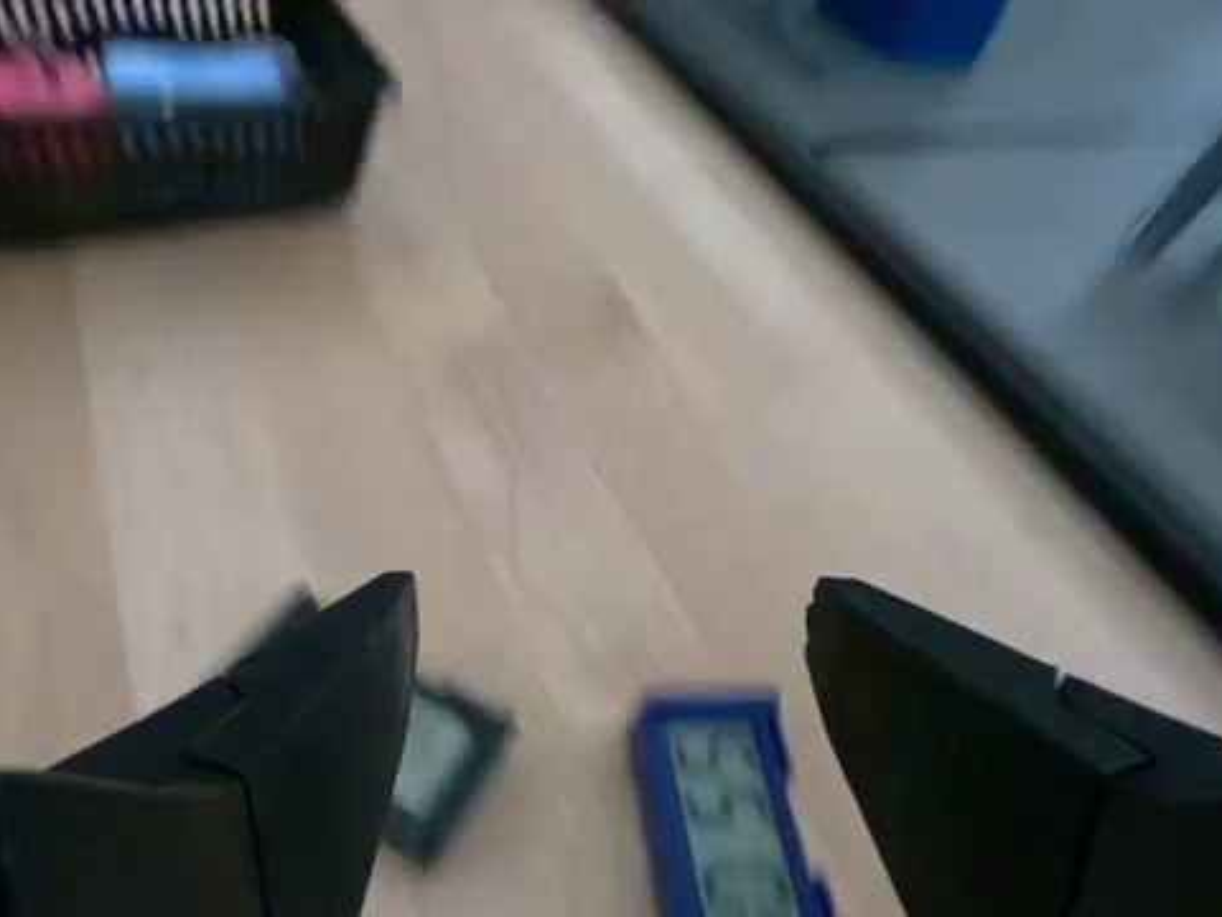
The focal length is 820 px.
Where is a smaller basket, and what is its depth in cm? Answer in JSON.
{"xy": [47, 179], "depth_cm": 25.4}
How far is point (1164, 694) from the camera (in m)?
0.23
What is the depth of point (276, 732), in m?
0.06
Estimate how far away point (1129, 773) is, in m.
0.06
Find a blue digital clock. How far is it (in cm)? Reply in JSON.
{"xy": [709, 739], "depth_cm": 18.6}
